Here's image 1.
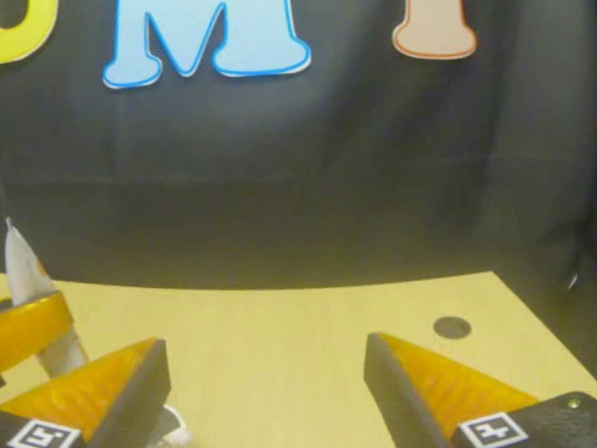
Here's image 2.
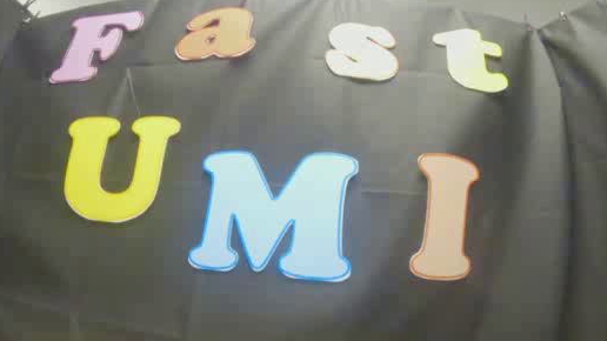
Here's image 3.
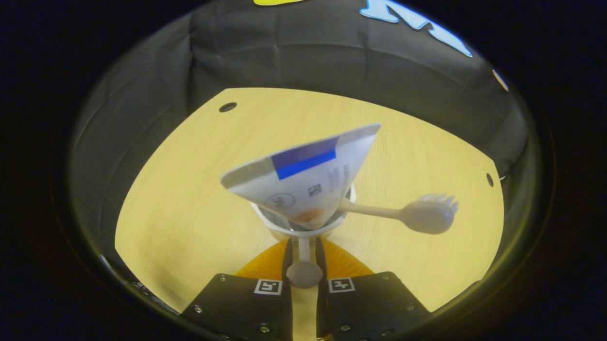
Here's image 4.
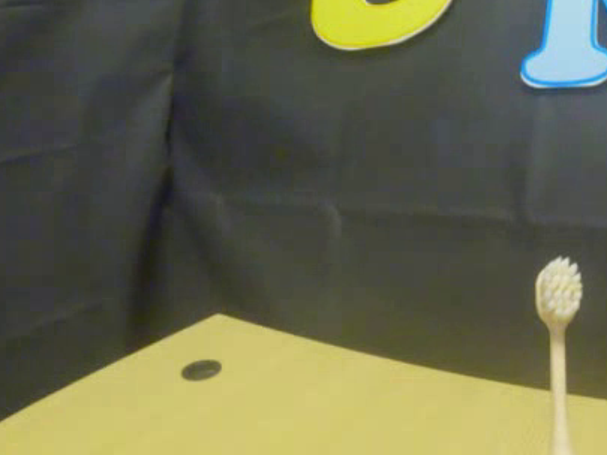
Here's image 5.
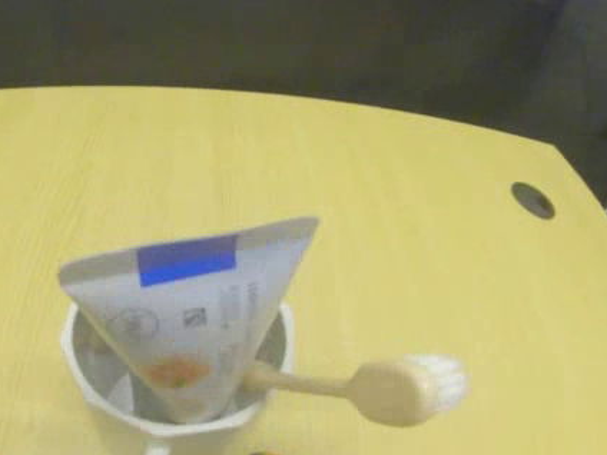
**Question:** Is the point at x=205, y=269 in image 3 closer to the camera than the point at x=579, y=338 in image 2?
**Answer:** Yes.

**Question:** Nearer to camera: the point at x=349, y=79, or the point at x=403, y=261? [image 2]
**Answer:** The point at x=403, y=261.

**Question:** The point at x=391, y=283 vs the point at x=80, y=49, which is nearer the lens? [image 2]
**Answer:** The point at x=391, y=283.

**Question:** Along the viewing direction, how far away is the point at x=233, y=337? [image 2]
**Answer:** 27.4 in.

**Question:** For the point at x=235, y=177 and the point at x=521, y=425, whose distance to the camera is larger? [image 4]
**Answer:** The point at x=235, y=177.

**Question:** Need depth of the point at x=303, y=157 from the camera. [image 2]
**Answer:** 33.3 in.

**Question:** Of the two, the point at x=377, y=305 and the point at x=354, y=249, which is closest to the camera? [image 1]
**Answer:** The point at x=377, y=305.

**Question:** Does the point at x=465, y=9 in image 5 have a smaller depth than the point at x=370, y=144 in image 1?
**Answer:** Yes.

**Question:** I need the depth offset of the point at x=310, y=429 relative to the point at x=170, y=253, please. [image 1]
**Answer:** -12.2 in.

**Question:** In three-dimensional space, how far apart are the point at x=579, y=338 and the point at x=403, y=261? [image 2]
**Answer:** 17.0 in.

